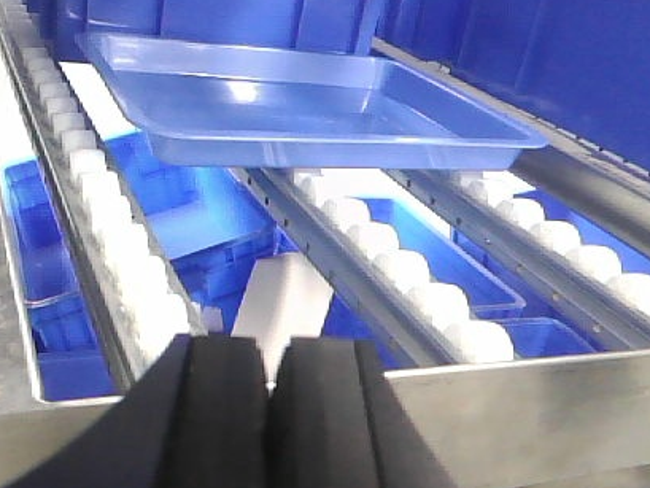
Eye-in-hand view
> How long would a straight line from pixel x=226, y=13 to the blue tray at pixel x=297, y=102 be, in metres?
Just about 0.116 metres.
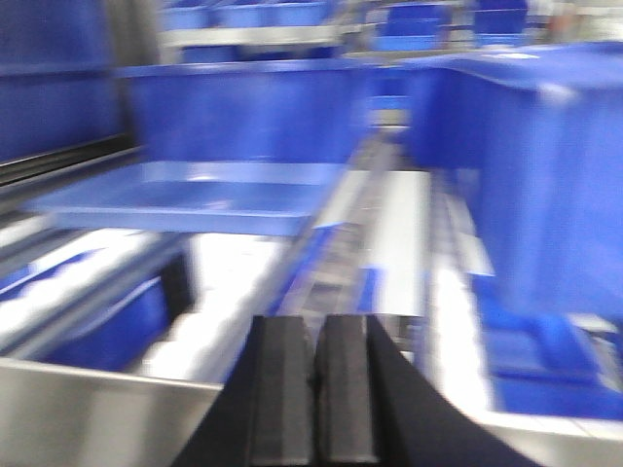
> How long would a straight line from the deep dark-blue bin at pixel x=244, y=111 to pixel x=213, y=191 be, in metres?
Just about 0.128 metres.
